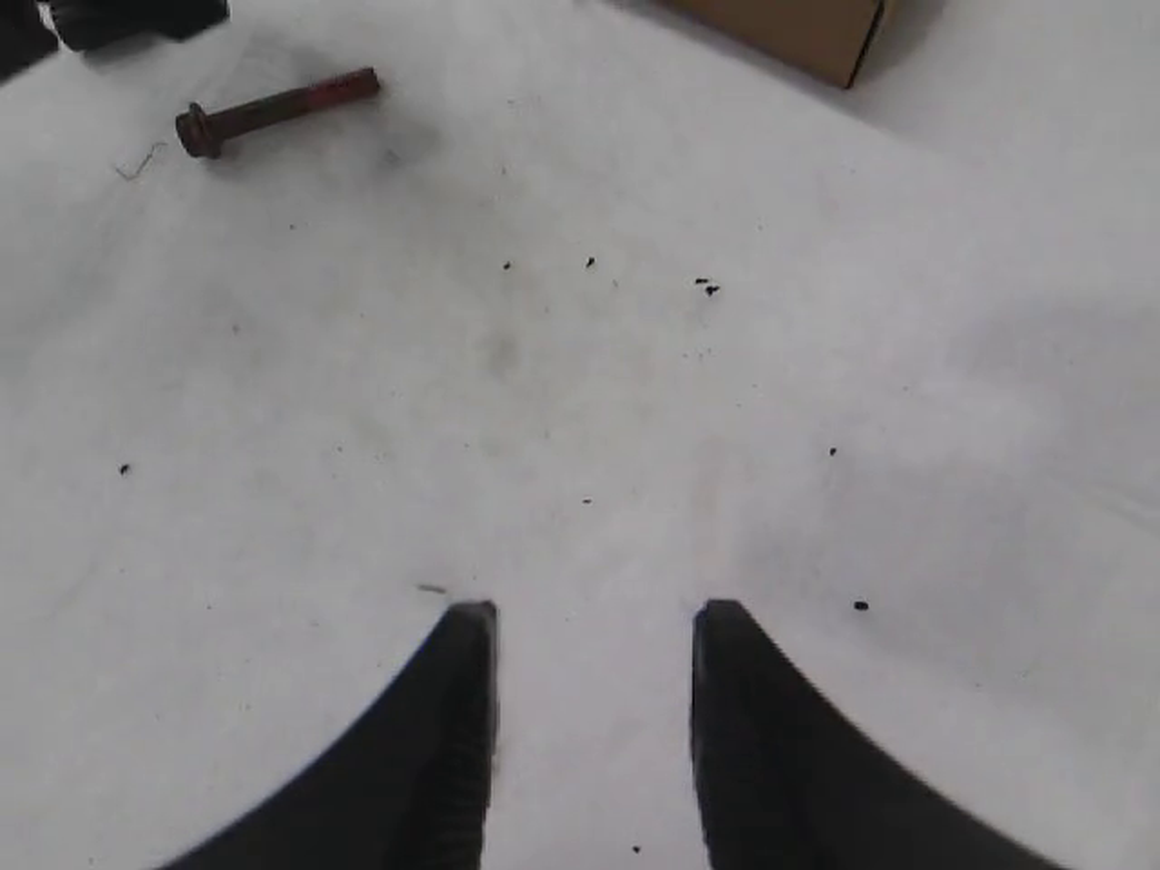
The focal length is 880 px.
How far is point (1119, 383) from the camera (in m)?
0.293
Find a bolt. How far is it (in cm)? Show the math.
Pixel: (203, 131)
Endpoints: (178, 136), (375, 95)
Apparent span = √((375 − 178)² + (136 − 95)²) = 201 px
Real span ≈ 7.0 cm
Depth = focal length × real span / apparent span = 880 × 7.0 / 201 = 30.6 cm
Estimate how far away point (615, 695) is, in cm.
28.5
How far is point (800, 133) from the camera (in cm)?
31.1
